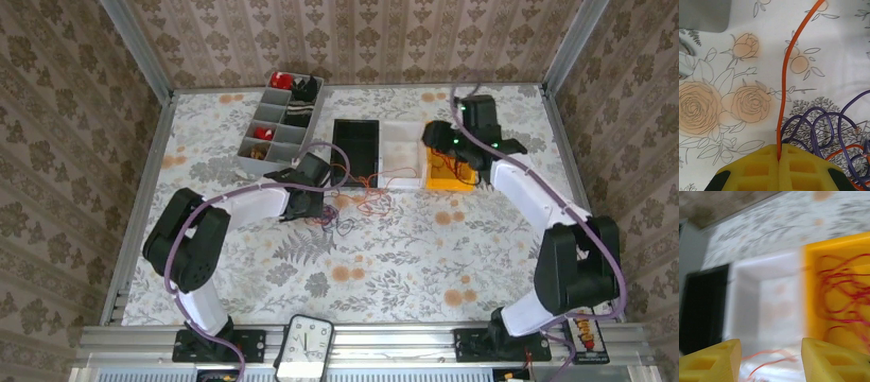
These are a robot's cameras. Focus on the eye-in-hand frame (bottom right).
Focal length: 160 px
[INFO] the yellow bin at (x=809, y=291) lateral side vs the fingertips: Right
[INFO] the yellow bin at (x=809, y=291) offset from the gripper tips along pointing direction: 0.096 meters
